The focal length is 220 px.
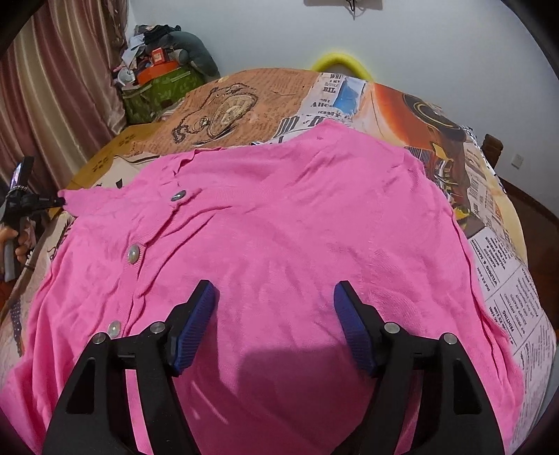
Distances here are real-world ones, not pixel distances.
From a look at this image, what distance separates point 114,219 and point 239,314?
16.7cm

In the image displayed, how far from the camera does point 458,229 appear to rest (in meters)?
0.112

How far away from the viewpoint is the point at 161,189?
0.190 metres

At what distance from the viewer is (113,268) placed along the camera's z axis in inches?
5.50

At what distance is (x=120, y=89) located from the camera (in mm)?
1056

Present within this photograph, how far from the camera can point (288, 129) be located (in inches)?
11.20

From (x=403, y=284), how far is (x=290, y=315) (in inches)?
2.56

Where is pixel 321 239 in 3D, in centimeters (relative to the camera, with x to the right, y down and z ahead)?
(2.9, 0.5, 12.9)

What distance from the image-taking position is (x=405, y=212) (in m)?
0.125

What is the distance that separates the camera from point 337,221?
0.139 meters

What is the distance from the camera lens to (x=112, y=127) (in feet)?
3.729

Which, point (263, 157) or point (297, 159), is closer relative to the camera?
point (297, 159)

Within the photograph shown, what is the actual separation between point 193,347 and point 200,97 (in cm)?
60.5

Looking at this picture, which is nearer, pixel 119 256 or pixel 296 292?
pixel 296 292

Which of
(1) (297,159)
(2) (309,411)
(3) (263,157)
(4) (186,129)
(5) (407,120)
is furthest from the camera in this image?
(4) (186,129)

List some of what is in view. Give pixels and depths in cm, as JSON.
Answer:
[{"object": "pink cardigan", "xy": [297, 224], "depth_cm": 14.0}]

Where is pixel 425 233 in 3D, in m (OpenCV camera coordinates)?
(0.099, 0.001, 0.115)

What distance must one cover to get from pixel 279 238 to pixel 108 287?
0.464 feet
